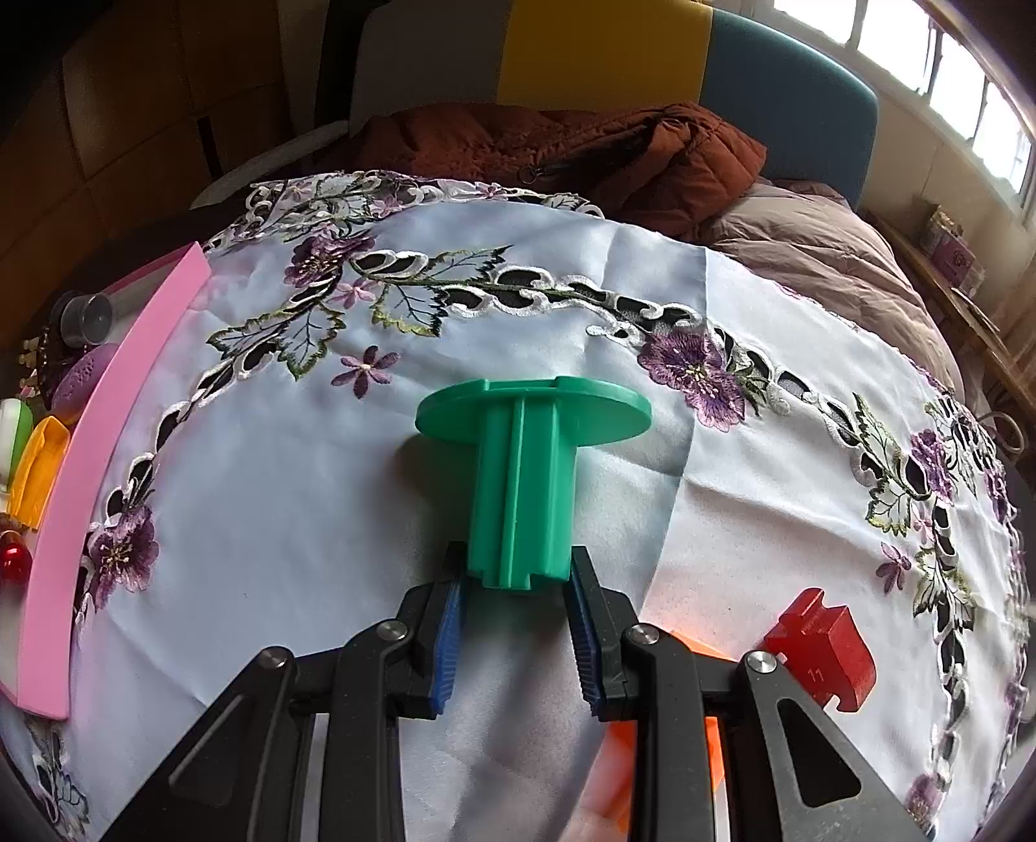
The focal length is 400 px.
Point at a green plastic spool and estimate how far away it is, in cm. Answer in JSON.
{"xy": [525, 467], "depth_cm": 10.3}
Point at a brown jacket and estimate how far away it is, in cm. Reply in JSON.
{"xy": [551, 156], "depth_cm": 39.5}
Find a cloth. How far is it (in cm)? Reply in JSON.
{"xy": [324, 519], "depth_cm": 12.2}
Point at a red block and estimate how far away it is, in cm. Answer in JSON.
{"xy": [823, 655], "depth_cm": 8.4}
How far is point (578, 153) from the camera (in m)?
0.393
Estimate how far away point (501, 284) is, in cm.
19.4
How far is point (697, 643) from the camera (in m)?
0.107
